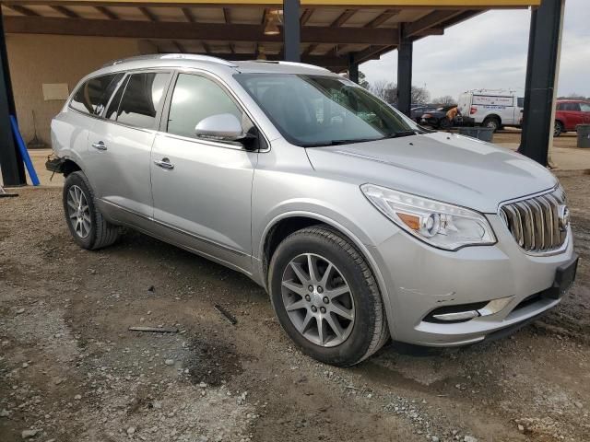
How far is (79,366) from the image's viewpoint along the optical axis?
9.45 ft

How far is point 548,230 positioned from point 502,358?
0.83m

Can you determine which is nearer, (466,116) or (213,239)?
(213,239)

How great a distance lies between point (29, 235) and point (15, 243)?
1.00ft

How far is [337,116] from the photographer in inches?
140

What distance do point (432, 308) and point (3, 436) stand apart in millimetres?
2136

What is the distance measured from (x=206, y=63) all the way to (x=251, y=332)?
6.57 feet

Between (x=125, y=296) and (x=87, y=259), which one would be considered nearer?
(x=125, y=296)

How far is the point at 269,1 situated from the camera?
7.67 meters

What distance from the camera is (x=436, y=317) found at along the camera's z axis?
2.47 meters

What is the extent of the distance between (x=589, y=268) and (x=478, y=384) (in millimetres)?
2325

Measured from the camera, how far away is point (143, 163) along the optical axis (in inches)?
155

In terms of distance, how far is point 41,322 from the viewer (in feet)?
11.3

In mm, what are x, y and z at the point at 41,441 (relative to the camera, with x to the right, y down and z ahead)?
(-1168, 1019, 2264)

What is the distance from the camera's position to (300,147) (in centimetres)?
301

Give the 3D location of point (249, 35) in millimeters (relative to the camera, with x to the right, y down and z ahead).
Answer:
(-1264, -5145, 13586)

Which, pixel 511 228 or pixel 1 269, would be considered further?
pixel 1 269

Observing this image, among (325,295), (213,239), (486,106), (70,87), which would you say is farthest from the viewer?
(486,106)

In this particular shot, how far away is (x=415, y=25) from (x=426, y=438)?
494 inches

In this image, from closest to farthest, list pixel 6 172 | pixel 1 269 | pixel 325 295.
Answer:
pixel 325 295 < pixel 1 269 < pixel 6 172

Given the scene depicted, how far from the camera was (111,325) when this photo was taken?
3.40 metres

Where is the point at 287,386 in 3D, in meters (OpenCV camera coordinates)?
(-0.04, 0.91, 2.71)

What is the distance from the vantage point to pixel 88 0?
25.4ft
